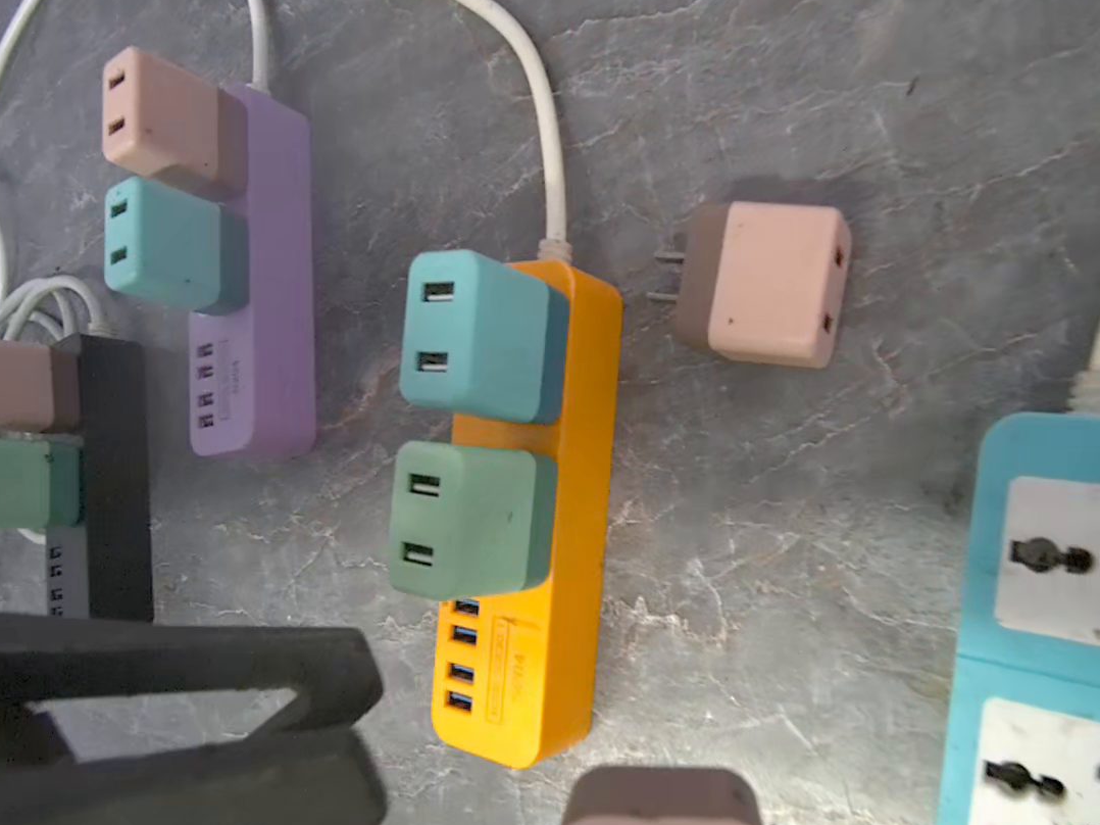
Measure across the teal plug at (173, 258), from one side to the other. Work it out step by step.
Real size ≈ 4.4 cm
Edge pixels: (162, 303), (189, 194)
Apparent size = √((189 − 162)² + (303 − 194)²) = 112 px
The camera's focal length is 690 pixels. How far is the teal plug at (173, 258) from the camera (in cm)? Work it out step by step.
Distance from the camera = focal length × real size / apparent size = 690 × 4.4 / 112 = 27.1 cm
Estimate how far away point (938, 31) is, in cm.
20.3
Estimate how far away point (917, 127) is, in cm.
20.5
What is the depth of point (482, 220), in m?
0.28
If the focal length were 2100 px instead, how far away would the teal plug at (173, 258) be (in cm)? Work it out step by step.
Distance from the camera = focal length × real size / apparent size = 2100 × 4.4 / 112 = 82.5 cm
